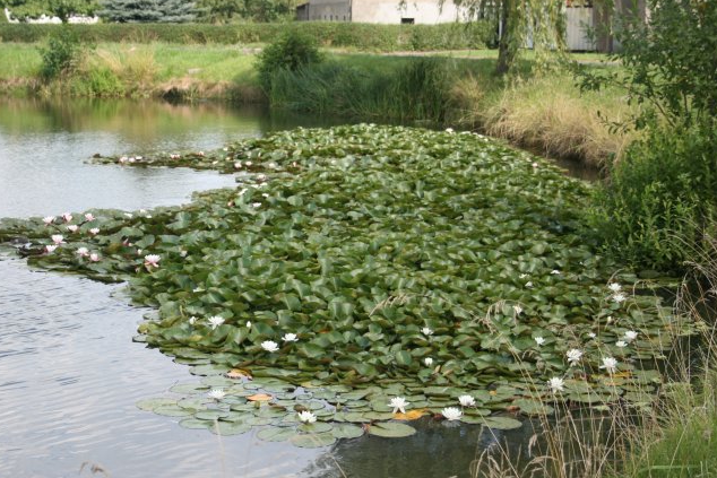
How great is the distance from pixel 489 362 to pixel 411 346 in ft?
1.60

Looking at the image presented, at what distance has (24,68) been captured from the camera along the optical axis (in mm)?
28123

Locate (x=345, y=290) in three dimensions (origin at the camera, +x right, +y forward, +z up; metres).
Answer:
(-0.09, 6.24, -0.35)

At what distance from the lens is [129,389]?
5.18 metres

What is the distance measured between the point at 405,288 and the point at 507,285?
80 cm

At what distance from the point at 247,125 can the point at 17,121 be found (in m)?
5.16

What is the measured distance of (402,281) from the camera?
250 inches

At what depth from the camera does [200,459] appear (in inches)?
171

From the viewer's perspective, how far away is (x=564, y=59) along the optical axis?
16.3 m

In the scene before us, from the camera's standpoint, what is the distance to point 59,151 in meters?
15.0

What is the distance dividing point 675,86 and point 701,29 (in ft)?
1.86

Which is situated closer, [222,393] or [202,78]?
[222,393]

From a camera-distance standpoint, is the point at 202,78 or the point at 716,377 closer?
the point at 716,377

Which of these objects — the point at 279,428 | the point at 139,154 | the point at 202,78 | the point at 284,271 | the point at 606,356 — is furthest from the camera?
the point at 202,78

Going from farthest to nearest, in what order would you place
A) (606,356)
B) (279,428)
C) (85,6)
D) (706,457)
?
(85,6)
(606,356)
(279,428)
(706,457)

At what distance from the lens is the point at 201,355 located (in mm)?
5607

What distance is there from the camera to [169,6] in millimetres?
41180

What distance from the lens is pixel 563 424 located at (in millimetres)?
4777

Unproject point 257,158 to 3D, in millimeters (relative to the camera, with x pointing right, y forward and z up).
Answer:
(-1435, 13269, 1138)

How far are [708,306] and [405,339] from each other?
8.39ft

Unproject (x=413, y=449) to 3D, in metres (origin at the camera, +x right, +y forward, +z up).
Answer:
(0.26, 4.49, -1.00)

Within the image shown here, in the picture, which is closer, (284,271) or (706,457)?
(706,457)

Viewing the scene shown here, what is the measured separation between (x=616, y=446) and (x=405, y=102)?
1561 centimetres
